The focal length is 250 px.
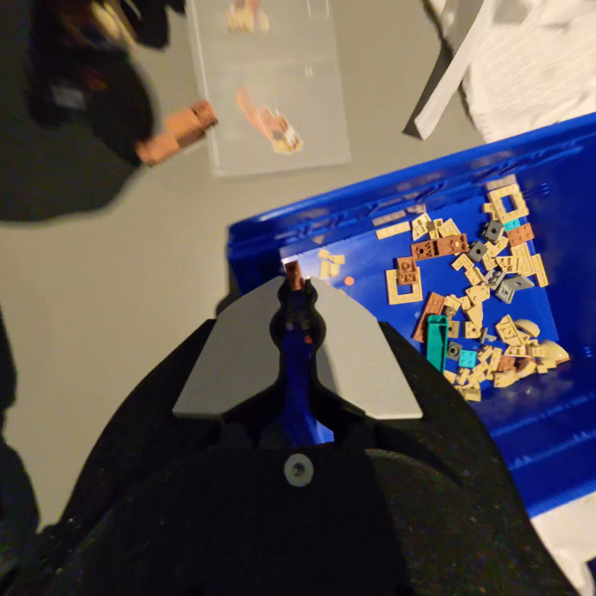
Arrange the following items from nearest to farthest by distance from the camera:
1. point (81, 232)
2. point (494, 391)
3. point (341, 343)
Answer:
1. point (341, 343)
2. point (81, 232)
3. point (494, 391)

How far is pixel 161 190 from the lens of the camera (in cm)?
22.3

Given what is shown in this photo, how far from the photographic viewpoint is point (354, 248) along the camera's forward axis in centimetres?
23.5

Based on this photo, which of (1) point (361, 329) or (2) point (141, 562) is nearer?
(2) point (141, 562)

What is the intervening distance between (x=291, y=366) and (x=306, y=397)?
0.032 metres

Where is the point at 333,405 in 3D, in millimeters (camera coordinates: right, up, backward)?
(10, -30, -69)

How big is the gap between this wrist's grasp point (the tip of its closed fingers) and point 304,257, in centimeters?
9.1

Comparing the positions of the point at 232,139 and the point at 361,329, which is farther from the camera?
the point at 232,139

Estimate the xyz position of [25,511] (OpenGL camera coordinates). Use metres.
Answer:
(-0.242, -0.190, -0.222)

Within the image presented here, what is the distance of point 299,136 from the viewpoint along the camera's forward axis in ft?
0.740

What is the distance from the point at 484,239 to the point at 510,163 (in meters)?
0.091

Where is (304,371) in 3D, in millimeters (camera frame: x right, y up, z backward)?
(6, -69, -234)

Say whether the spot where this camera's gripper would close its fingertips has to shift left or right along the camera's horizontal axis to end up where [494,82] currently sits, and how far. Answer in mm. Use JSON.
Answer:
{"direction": "right", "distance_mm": 174}

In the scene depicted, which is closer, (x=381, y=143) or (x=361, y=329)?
(x=361, y=329)

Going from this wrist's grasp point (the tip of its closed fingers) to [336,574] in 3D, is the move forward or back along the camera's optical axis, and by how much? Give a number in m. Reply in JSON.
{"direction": "back", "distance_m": 0.106}

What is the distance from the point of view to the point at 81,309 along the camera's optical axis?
22.1 centimetres

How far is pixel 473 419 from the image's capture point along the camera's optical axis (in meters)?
0.063

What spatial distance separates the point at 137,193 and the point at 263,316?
0.204 metres

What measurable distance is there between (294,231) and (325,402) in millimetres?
119

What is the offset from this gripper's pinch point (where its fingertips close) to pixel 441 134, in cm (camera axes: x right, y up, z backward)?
(13.7, 14.6, -9.5)

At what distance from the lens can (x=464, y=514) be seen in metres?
0.044

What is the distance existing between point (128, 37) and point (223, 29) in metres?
0.078

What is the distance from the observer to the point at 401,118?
0.235 metres

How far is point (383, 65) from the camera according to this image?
0.759 feet

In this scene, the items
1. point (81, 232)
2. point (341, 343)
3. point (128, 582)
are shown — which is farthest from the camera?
point (81, 232)

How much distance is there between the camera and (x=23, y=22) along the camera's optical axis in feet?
0.682

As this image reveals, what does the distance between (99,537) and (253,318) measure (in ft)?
0.213
